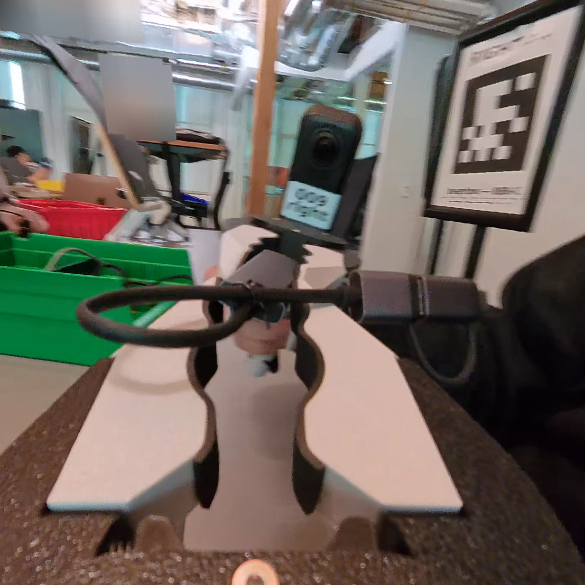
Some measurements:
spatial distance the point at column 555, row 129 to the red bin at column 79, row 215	117.4 cm.
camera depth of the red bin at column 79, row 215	115.7 cm.
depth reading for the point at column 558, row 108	58.6 cm.
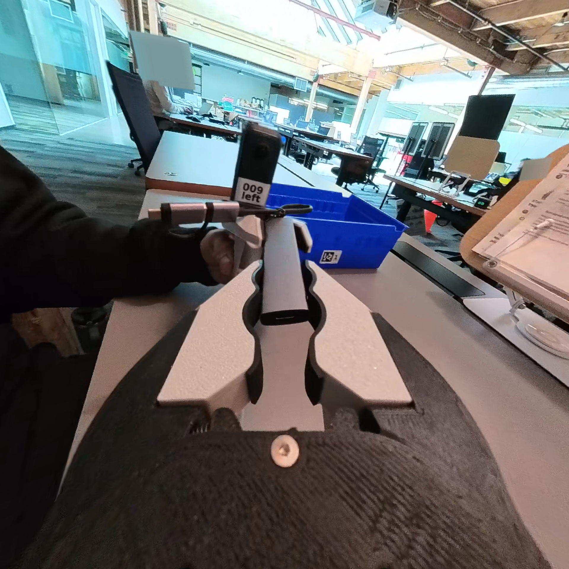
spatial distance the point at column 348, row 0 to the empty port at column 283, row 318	681.9 cm.
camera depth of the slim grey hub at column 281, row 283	11.5 cm.
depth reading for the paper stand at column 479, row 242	40.5 cm.
